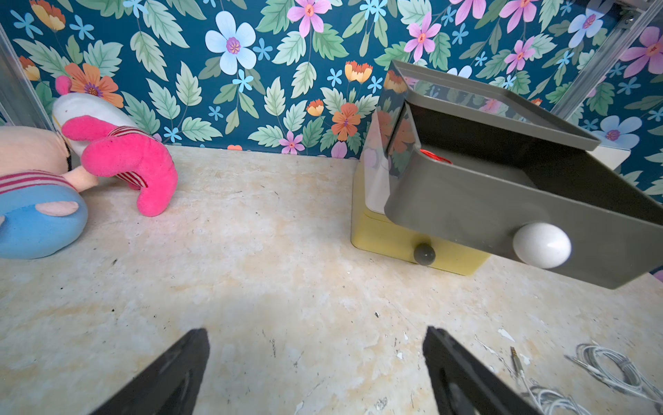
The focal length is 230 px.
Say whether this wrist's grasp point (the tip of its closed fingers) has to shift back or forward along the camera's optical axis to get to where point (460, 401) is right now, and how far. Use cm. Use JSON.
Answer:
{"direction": "back", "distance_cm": 2.2}

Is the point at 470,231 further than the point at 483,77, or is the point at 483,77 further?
the point at 483,77

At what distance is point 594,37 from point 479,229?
76.4cm

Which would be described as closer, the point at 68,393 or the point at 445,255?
the point at 68,393

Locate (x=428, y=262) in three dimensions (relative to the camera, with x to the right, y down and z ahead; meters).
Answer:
(0.151, 0.069, 0.322)

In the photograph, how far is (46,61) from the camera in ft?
1.29

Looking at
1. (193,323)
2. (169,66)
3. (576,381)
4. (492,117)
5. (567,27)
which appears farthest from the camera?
(567,27)

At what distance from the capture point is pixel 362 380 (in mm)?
236

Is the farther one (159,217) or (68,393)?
(159,217)

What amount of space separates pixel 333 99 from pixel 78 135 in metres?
0.43

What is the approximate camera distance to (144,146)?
28.6cm

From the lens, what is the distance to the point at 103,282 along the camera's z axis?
0.26 metres

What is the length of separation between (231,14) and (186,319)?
0.45 meters

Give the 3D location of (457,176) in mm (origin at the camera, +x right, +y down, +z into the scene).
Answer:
(91, -21, 155)

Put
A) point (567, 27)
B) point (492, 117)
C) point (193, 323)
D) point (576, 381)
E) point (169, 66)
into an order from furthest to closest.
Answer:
point (567, 27) → point (169, 66) → point (576, 381) → point (193, 323) → point (492, 117)

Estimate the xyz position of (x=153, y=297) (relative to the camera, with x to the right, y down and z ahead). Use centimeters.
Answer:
(-18.3, 9.1, 25.3)

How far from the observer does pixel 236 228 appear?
34.8 cm

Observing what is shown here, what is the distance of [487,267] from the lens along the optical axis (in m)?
0.40

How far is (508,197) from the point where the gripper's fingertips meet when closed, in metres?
0.15

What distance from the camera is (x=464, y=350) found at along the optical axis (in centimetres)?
7.7

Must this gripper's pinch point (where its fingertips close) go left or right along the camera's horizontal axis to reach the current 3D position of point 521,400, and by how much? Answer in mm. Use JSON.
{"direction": "right", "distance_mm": 60}

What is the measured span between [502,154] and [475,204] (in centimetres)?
19.4

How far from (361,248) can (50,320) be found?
35.5 cm

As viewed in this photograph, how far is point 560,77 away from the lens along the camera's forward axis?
59.6cm

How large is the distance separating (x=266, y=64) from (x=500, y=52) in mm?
527

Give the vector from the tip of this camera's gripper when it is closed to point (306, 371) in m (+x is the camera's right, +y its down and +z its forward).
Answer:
(-0.014, 0.102, 0.136)

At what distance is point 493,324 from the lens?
1.036ft
